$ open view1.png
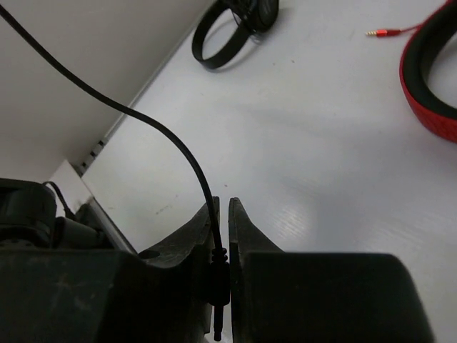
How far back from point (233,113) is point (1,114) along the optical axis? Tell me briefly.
Just about 117 mm.

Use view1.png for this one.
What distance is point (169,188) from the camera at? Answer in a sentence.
Point (169,188) sits about 389 mm away.

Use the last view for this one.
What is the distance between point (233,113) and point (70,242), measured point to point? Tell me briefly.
approx 274 mm

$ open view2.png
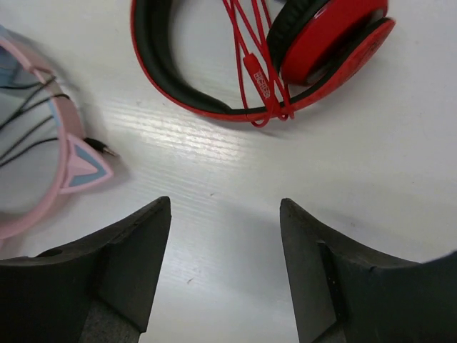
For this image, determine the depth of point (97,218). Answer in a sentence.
Point (97,218) sits about 256 mm away.

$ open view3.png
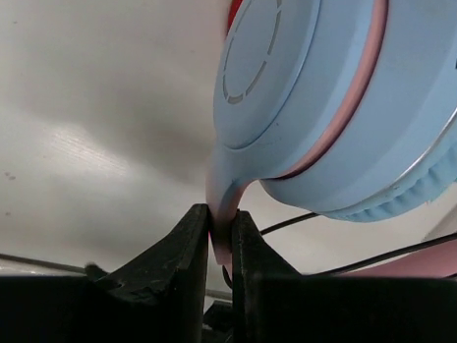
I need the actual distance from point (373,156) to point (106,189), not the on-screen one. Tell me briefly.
approx 325 mm

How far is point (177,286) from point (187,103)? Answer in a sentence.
That's roughly 291 mm.

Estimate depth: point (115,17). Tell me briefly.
Estimated at 290 mm.

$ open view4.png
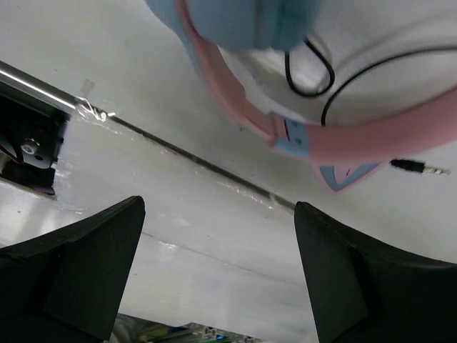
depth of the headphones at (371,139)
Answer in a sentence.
That's 171 mm.

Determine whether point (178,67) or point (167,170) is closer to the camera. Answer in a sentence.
Point (178,67) is nearer.

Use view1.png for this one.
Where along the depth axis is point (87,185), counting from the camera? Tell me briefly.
Somewhere near 519 mm.

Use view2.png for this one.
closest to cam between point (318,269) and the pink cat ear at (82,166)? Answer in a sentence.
Point (318,269) is nearer the lens.

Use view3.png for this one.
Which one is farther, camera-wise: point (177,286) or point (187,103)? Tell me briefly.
Looks like point (187,103).

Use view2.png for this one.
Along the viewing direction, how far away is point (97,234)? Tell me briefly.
94 mm or so.

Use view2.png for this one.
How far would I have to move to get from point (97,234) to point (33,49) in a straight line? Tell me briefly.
roughly 256 mm

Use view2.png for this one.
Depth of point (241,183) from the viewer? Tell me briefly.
242 mm, roughly.

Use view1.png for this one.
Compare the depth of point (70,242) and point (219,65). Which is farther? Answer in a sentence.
I think point (219,65).

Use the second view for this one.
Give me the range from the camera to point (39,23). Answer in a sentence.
It's 262 mm away.

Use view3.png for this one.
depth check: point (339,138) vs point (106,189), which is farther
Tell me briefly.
Looks like point (106,189).

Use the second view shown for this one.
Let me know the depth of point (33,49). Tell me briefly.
Roughly 260 mm from the viewpoint.

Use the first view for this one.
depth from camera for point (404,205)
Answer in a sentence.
It's 226 mm away.

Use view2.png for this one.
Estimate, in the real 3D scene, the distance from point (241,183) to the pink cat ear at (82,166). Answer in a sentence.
My estimate is 134 mm.

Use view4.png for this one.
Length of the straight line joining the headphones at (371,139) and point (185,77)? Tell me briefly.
Roughly 120 mm in a straight line.

